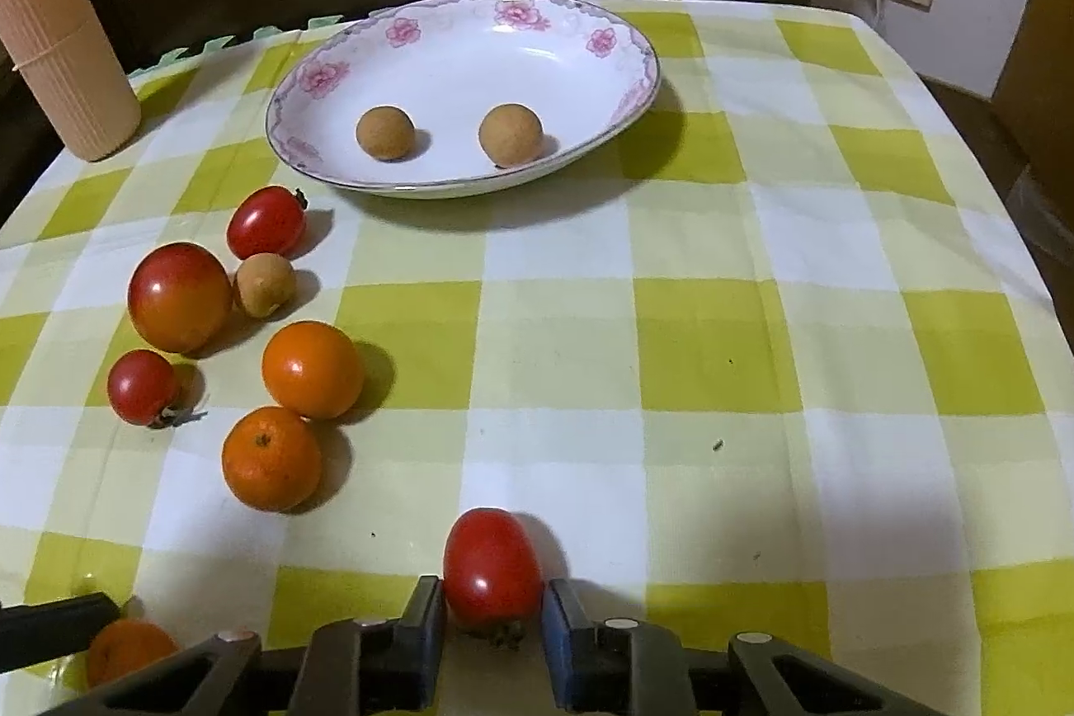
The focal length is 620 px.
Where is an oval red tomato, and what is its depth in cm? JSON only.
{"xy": [490, 570], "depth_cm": 13.7}
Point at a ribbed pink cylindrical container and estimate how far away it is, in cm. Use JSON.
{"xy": [50, 36], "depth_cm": 21.9}
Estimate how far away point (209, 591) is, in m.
0.182
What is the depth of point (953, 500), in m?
0.163
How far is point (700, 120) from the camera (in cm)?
25.4
